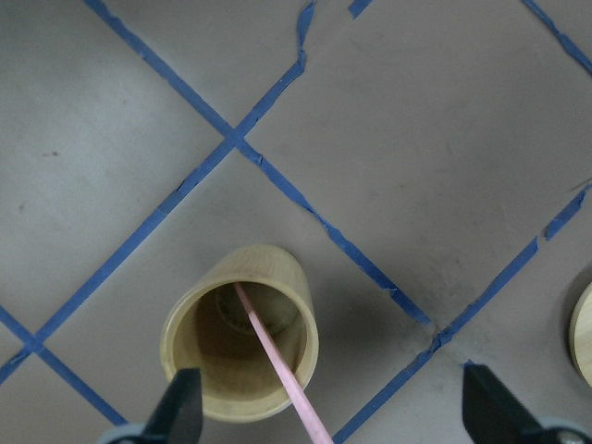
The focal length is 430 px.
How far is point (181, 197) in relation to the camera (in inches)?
13.59

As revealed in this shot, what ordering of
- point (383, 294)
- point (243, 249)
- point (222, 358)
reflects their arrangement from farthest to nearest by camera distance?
1. point (383, 294)
2. point (243, 249)
3. point (222, 358)

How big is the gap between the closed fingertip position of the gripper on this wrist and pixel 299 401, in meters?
0.063

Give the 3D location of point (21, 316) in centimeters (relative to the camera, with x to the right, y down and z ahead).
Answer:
(-23.1, 8.1, 35.1)

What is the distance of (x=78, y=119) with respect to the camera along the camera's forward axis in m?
0.339

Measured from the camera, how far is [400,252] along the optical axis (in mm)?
350

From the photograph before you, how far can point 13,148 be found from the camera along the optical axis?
34.1 cm

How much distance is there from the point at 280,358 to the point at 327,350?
12.3cm

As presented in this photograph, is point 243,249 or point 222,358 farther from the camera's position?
point 243,249

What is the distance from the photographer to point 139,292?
13.81 inches

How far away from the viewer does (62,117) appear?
13.35 inches

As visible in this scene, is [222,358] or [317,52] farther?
[317,52]

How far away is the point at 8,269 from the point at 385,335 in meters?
0.314

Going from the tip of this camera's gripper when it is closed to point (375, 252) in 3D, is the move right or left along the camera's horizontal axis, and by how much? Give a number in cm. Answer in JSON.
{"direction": "right", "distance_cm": 4.9}

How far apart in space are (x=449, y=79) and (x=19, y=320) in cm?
40.1

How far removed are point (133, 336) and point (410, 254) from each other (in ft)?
0.780

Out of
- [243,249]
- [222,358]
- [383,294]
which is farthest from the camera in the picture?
[383,294]

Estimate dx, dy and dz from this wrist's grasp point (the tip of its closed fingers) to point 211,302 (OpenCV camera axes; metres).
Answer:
(-0.079, 0.003, 0.165)

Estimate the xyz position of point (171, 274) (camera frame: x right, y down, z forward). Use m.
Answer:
(-0.106, 0.045, 0.350)

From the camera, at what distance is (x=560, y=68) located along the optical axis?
1.114ft

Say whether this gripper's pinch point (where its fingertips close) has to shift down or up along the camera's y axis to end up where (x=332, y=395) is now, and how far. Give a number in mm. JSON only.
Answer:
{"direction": "down", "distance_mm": 88}

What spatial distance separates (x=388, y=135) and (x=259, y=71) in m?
0.114

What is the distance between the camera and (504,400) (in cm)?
12.0

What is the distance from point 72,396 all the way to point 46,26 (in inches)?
11.87

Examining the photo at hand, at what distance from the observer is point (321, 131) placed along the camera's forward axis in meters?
0.342

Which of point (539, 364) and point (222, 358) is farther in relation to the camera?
point (539, 364)

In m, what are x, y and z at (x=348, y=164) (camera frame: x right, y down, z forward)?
(0.038, -0.044, 0.344)
